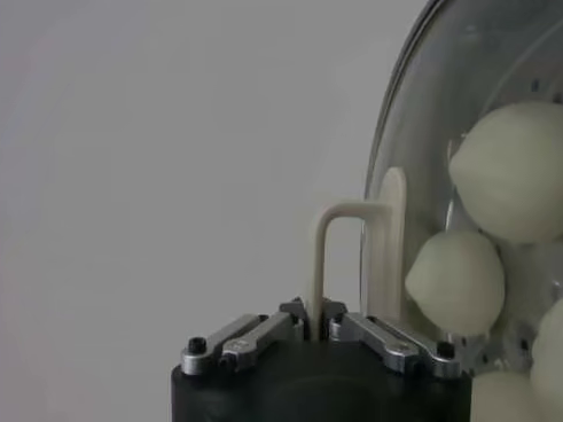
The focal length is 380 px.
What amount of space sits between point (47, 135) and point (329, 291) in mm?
430

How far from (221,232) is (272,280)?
0.098m

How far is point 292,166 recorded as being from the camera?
51.9 cm

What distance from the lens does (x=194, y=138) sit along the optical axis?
0.509 meters

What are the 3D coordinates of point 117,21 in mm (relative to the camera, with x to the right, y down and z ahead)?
(-206, -238, 480)

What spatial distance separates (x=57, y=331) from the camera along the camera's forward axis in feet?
1.720

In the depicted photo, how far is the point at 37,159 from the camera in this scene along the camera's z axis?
504 millimetres

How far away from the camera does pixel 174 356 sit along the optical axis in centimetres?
52.9

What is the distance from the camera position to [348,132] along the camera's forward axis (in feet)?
1.645

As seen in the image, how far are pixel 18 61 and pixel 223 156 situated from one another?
0.281 metres

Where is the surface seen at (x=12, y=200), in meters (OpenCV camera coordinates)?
(-0.359, -0.014, 0.514)

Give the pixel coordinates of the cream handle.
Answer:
(318,249)

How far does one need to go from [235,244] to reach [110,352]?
0.227m

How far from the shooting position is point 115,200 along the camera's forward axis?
0.512m

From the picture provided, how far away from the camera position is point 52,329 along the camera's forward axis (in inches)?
20.65
